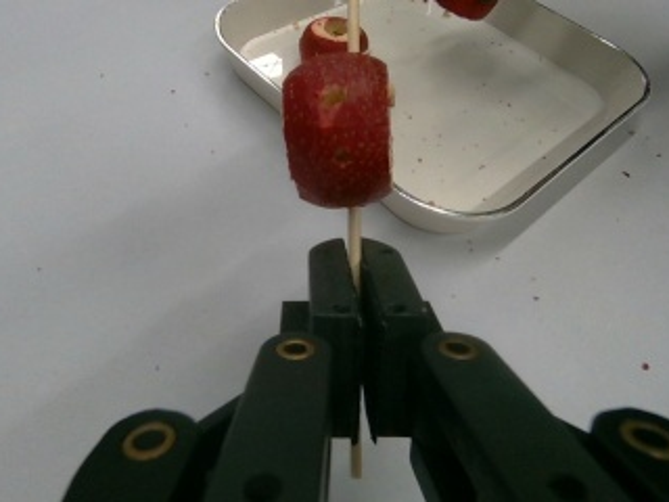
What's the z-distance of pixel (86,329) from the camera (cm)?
12.6
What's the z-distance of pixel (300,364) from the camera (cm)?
6.6
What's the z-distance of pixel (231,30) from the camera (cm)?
19.6
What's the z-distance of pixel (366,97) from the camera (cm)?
7.1
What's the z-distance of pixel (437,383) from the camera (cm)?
6.2
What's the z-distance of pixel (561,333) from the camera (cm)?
14.9
